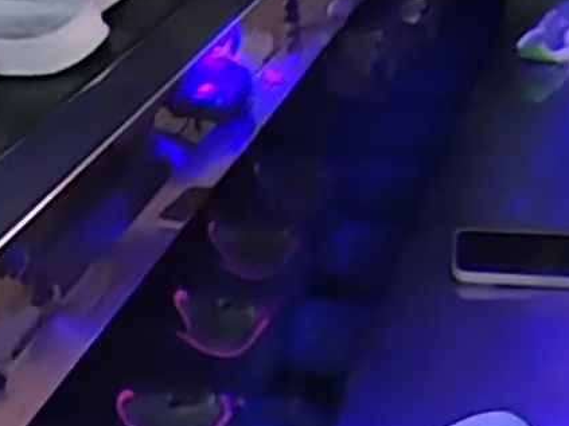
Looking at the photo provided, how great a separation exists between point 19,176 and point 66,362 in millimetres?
411

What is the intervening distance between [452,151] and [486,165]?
0.159ft

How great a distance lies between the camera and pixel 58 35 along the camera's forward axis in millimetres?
517

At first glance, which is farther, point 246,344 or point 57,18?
point 246,344

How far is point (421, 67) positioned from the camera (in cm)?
134.1

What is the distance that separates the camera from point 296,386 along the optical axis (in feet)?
2.903

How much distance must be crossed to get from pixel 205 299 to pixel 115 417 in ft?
0.534

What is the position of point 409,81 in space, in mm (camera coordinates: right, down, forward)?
(176, -186, 1298)

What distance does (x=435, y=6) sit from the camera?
4.583 feet

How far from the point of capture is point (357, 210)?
1.061 m

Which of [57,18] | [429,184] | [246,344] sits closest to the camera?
[57,18]

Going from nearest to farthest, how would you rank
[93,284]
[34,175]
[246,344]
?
[34,175] → [246,344] → [93,284]

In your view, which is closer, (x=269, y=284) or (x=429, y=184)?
(x=269, y=284)

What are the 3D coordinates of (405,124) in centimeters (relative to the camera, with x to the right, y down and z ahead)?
(16.0, -11.8, 122.0)

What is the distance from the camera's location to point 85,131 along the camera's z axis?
17.89 inches

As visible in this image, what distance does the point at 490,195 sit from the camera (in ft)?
3.943

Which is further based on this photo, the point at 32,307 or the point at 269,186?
the point at 269,186

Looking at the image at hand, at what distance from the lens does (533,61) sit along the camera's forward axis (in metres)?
1.289

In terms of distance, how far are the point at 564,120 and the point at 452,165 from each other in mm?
174

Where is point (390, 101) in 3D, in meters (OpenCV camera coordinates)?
(0.143, -0.150, 1.238)

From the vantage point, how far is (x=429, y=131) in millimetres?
1233

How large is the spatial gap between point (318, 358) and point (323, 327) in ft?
0.110

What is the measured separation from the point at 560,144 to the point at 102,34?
33.10 inches
